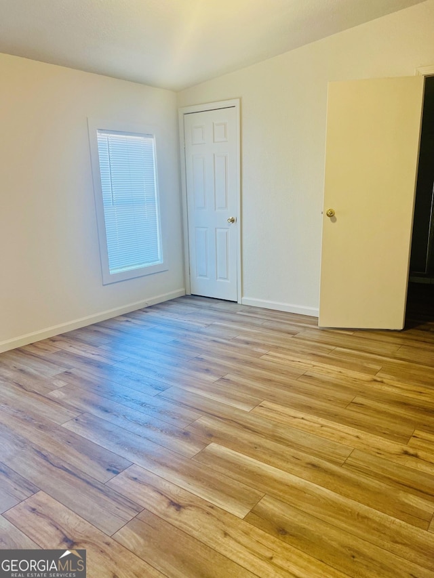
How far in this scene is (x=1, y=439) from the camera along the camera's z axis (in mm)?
2191

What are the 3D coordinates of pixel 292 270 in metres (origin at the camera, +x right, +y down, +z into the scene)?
(0.78, -0.19, 4.20)

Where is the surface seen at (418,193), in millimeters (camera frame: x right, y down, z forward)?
(2663, -1262, 5355)

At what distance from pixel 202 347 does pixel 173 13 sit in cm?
255

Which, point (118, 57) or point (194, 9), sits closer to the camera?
point (194, 9)

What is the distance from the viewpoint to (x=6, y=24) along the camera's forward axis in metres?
2.73

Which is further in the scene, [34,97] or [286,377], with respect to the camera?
[34,97]

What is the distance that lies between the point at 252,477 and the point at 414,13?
11.7 feet

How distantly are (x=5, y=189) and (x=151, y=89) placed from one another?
6.53 ft

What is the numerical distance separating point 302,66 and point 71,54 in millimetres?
2031

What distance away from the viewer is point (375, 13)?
3.21 metres

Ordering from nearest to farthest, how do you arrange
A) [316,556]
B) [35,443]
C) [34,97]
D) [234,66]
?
[316,556] → [35,443] → [34,97] → [234,66]

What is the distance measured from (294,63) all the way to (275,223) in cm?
149

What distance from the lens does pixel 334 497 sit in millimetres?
1720

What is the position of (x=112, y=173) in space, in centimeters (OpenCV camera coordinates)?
(-105, -117, 411)

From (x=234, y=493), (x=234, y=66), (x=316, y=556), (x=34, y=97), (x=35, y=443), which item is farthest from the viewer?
(x=234, y=66)

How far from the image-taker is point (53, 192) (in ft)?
11.8

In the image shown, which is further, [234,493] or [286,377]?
[286,377]

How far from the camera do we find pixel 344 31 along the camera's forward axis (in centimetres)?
347

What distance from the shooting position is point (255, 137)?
418 cm

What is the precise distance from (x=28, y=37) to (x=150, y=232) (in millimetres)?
2137

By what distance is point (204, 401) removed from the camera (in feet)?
8.29

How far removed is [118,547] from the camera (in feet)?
4.94
